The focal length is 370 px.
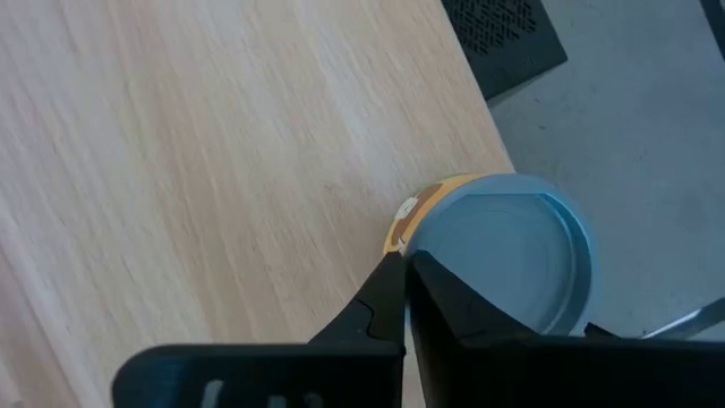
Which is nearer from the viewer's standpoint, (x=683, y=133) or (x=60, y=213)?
(x=60, y=213)

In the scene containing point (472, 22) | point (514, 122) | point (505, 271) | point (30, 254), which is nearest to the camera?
point (505, 271)

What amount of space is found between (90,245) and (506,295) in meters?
0.306

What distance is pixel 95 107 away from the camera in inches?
11.15

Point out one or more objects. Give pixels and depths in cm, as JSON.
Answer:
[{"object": "orange-labelled can", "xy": [504, 268], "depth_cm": 12.9}]

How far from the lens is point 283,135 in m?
0.299

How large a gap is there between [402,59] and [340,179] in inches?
4.54

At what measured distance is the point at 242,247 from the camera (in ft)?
0.962

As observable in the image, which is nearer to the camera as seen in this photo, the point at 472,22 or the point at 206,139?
the point at 206,139

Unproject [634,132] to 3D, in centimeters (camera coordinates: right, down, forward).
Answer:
(85.2, -23.3, 114.3)

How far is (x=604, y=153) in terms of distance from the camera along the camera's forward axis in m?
1.132

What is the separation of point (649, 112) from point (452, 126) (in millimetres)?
1205

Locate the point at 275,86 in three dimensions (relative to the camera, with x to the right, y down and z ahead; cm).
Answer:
(-7.5, -9.8, 29.9)

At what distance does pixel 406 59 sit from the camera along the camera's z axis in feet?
1.012

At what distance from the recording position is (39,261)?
0.276 meters

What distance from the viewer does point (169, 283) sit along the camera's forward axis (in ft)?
0.940

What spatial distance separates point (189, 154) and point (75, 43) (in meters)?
0.123

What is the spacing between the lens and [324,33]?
0.995 feet
